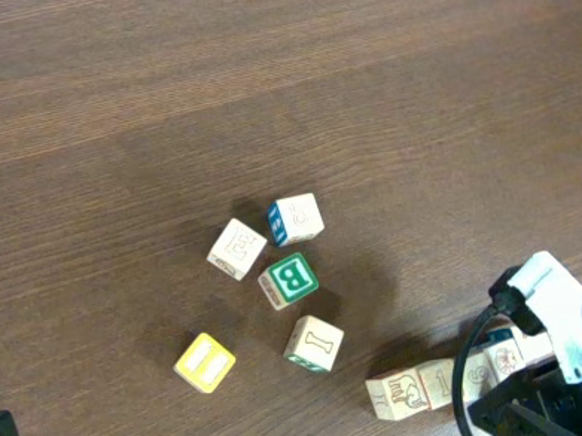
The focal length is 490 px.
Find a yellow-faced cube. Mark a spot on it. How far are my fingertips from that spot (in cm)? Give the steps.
Where the fingertips would meet: pixel (255, 435), depth ≈ 9.5 cm
Yellow-faced cube: pixel (204, 365), depth ≈ 32.0 cm
Forward = object depth - fingertip depth = 32.0 - 9.5 = 22.5 cm
Right of the fingertips ≈ -3.6 cm
Down from the fingertips ≈ 3.3 cm
Distance = √(forward² + right² + down²) = √(22.5² + (-3.6)² + 3.3²) = 23.0 cm
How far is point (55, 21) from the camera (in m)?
0.395
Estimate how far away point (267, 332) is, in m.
0.367
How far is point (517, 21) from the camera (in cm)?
51.8
